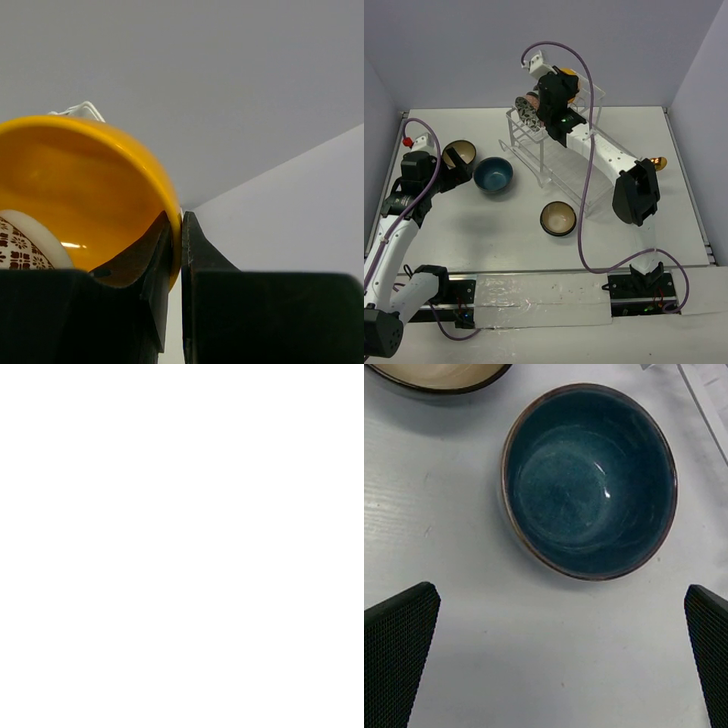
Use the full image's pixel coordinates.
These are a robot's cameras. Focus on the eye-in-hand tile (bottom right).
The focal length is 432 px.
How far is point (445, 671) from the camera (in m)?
0.32
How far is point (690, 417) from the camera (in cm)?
43.0
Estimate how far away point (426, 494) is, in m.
0.32
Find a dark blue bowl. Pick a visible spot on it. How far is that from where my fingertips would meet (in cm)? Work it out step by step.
Where the fingertips would meet: pixel (559, 592), depth ≈ 14.9 cm
Dark blue bowl: pixel (588, 481), depth ≈ 36.7 cm
Ahead = object depth − fingertip depth = 36.7 − 14.9 = 21.8 cm
Right of the fingertips ≈ 1.6 cm
Down from the fingertips ≈ -6.8 cm
Straight-line distance = √(ahead² + right² + down²) = √(21.8² + 1.6² + (-6.8)²) = 22.9 cm
